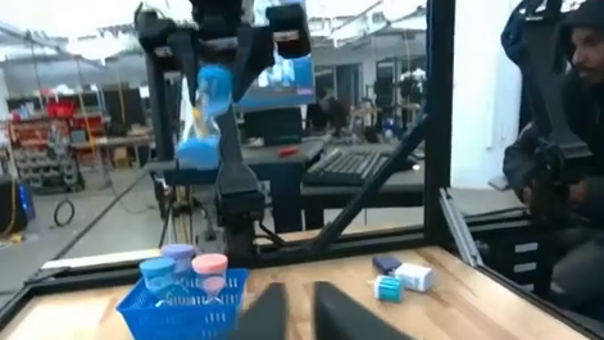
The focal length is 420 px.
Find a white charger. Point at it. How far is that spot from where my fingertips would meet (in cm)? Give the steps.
Where the fingertips would meet: at (301, 298), depth: about 11.0 cm
White charger: at (417, 277), depth: about 59.2 cm
Forward = object depth - fingertip depth = 59.2 - 11.0 = 48.2 cm
Right of the fingertips: about 21.1 cm
Down from the fingertips: about 5.5 cm
Total distance = sqrt(forward^2 + right^2 + down^2) = sqrt(48.2^2 + 21.1^2 + 5.5^2) = 52.9 cm
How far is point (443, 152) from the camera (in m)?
0.72
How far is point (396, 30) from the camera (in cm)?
414.6
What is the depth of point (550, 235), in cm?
78.1
